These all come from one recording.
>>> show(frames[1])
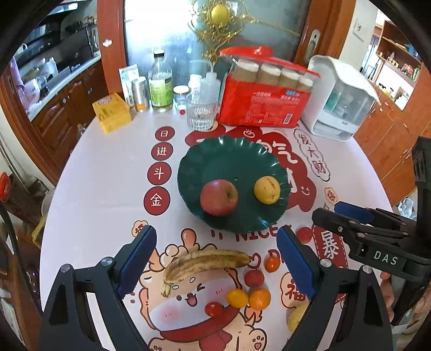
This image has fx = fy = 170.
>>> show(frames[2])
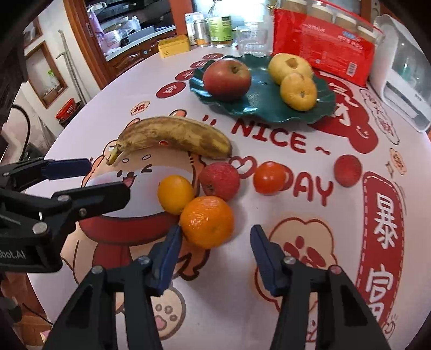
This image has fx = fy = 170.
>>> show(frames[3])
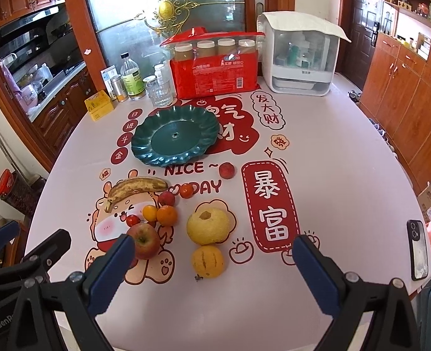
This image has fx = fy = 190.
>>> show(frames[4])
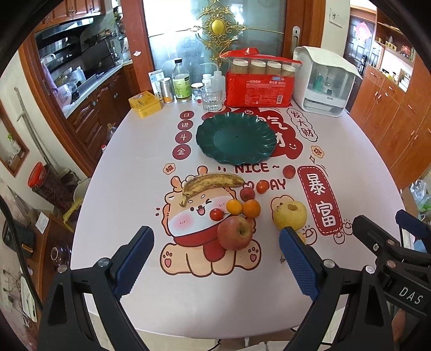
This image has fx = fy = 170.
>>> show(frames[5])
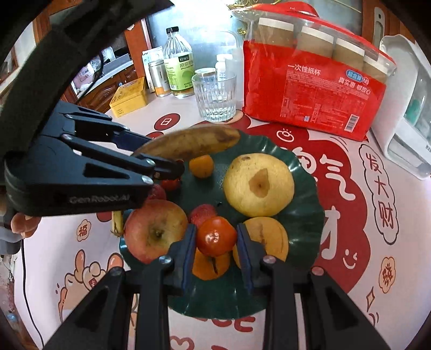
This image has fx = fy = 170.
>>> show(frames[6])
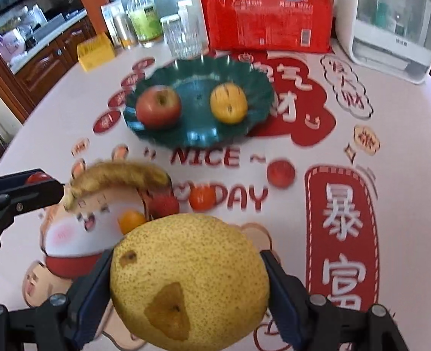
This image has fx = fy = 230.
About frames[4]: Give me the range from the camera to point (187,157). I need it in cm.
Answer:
46.1 cm
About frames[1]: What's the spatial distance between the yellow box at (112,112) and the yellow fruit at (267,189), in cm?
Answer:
47.3 cm
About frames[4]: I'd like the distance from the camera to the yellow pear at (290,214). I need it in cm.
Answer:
29.2 cm
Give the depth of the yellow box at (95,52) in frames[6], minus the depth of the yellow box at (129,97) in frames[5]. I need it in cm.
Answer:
15.8 cm
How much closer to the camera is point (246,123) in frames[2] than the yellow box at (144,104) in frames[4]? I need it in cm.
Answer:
39.1 cm
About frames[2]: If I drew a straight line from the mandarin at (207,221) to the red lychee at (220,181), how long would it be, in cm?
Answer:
3.5 cm
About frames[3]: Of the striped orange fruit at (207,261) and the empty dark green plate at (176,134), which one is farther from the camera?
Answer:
the empty dark green plate
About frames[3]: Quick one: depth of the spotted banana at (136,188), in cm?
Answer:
38.8 cm
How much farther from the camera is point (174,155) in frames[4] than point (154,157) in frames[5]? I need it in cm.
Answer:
34.7 cm
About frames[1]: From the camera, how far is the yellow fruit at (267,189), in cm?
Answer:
29.7 cm
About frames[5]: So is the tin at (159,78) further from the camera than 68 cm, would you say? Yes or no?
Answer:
no
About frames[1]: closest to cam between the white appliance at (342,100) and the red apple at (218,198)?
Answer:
the red apple
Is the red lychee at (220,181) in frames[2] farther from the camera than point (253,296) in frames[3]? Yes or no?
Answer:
no
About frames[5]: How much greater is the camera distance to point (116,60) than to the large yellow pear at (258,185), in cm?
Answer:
76.8 cm
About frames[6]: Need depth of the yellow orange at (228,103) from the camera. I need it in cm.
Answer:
29.5 cm
